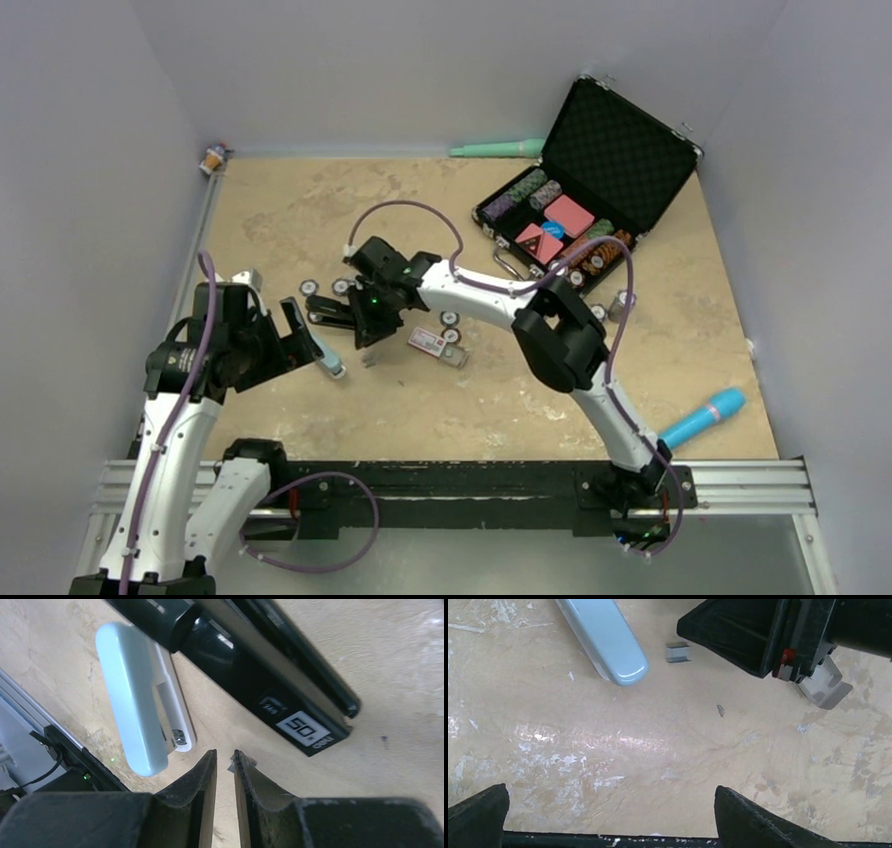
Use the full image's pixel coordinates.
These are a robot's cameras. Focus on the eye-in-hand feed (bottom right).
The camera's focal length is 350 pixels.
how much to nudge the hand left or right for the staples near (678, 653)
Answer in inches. Right by 2.0 in.
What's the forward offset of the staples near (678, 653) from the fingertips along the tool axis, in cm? ~17.1 cm.
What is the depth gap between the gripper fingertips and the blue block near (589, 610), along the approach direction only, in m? ~0.126 m.
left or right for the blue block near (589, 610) Left.
